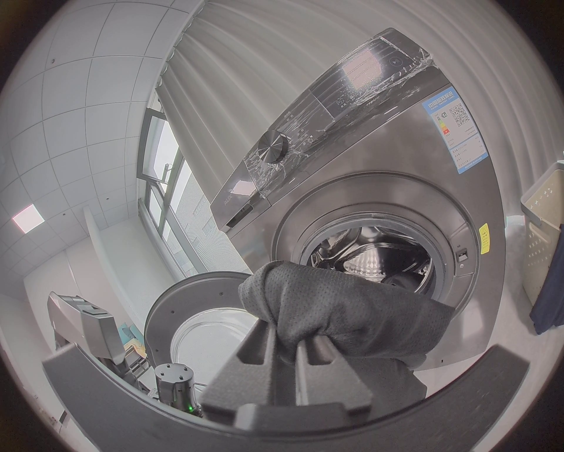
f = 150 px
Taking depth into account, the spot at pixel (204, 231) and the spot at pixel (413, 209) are 2227 millimetres apart.
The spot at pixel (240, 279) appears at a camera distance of 345 millimetres.
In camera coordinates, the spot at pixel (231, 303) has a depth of 324 millimetres.
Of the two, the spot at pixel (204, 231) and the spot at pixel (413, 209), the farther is the spot at pixel (204, 231).
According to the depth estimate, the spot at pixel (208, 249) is 2101 millimetres from the camera.
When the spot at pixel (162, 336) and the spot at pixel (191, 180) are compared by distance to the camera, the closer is the spot at pixel (162, 336).
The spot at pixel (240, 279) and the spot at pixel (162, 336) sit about 252 millimetres from each other.
